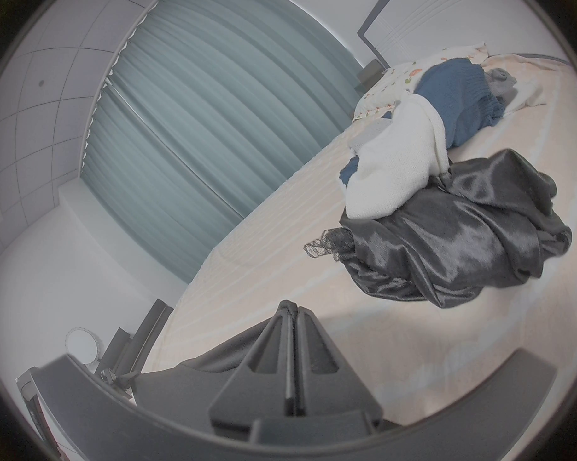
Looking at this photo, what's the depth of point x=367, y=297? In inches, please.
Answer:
The depth is 6.1in.
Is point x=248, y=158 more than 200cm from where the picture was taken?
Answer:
No
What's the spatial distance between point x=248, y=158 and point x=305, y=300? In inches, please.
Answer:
About 55.3in.
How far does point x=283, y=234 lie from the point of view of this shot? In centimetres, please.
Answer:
I'd say 45.6cm.
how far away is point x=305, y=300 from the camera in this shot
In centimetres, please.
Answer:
Roughly 21.9cm from the viewpoint.
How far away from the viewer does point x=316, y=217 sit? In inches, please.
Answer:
Around 14.9in.
